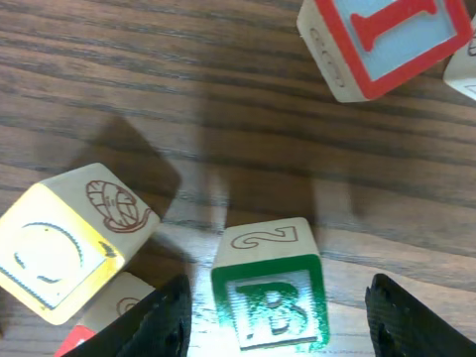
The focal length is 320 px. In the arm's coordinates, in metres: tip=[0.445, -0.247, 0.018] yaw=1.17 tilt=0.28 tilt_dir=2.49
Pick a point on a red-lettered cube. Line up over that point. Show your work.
Red-lettered cube: pixel (377, 40)
Where the gripper would land: (273, 292)
Error right in the picture ≈ 0.022 m
Error up in the picture ≈ 0.068 m
Picture right, in the arm's axes = (cos(yaw), sin(yaw)) = (cos(1.17), sin(1.17)) = (0.390, 0.921)
Picture up, in the arm's axes = (-sin(yaw), cos(yaw)) = (-0.921, 0.390)
Move = error right * picture right + error up * picture up = 0.022 * (0.390, 0.921) + 0.068 * (-0.921, 0.390) = (-0.054, 0.047) m
Goal = tip + move = (0.445, -0.247) + (-0.054, 0.047) = (0.391, -0.200) m
Length of the move = sqrt((-0.054)^2 + 0.047^2) = 0.072 m
Lined up before the move (within 0.02 m)? 0.072 >= 0.02, so no
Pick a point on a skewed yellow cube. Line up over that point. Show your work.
Skewed yellow cube: pixel (74, 227)
Where the gripper would land: (273, 292)
Error right in the picture ≈ -0.051 m
Error up in the picture ≈ 0.023 m
Picture right, in the arm's axes = (cos(yaw), sin(yaw)) = (cos(1.17), sin(1.17)) = (0.390, 0.921)
Picture up, in the arm's axes = (-sin(yaw), cos(yaw)) = (-0.921, 0.390)
Move = error right * picture right + error up * picture up = -0.051 * (0.390, 0.921) + 0.023 * (-0.921, 0.390) = (-0.041, -0.038) m
Goal = tip + move = (0.445, -0.247) + (-0.041, -0.038) = (0.404, -0.285) m
Length of the move = sqrt((-0.041)^2 + (-0.038)^2) = 0.056 m
Lined up before the move (within 0.02 m)? 0.056 >= 0.02, so no
